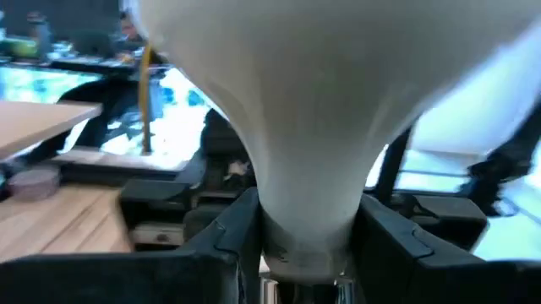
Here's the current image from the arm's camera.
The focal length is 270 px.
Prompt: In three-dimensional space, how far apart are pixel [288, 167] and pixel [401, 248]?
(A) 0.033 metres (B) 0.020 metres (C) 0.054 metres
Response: (A) 0.033 metres

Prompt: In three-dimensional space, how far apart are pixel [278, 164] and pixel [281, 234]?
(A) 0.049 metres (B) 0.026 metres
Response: (B) 0.026 metres

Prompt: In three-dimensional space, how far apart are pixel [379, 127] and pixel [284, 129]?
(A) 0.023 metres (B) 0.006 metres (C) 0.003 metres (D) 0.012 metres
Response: (A) 0.023 metres

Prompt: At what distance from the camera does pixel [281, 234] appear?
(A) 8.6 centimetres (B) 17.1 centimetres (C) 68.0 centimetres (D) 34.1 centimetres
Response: (A) 8.6 centimetres

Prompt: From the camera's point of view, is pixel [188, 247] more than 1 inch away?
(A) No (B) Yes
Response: (B) Yes

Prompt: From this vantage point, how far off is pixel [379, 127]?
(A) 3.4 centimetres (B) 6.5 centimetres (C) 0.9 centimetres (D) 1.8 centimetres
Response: (B) 6.5 centimetres

